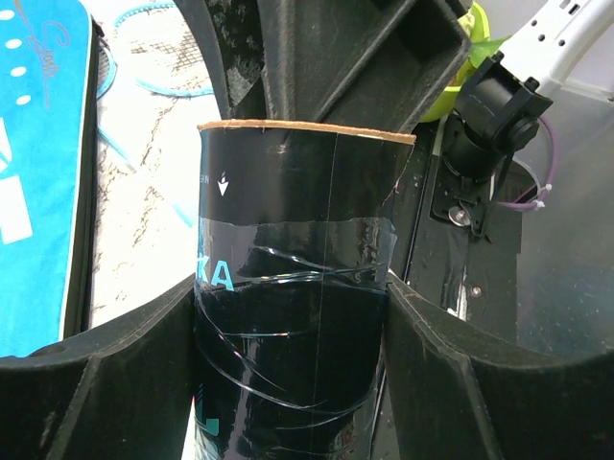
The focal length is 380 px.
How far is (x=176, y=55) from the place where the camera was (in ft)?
1.865

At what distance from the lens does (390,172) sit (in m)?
0.106

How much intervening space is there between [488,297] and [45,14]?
711 mm

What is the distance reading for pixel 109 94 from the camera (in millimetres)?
508

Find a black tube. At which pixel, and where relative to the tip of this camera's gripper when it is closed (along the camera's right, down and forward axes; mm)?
(298, 192), offset (4, -30, -53)

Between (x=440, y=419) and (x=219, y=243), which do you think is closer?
(x=440, y=419)

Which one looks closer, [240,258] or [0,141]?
[240,258]

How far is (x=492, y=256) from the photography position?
44.0cm

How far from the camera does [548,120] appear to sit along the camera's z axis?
0.589 m

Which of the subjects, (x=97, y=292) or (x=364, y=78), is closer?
(x=364, y=78)

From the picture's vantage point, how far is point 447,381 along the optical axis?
7.0 centimetres

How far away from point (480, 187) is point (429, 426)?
46.2 centimetres

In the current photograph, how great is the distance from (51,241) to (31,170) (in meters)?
0.098

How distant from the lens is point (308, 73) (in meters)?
0.098

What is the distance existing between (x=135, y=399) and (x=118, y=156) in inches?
17.33

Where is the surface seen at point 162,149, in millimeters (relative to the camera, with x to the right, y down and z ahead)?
(-184, -107, 468)

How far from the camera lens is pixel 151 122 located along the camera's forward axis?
1.609 feet

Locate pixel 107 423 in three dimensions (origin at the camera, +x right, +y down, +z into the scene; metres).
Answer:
(-0.038, 0.036, 0.071)
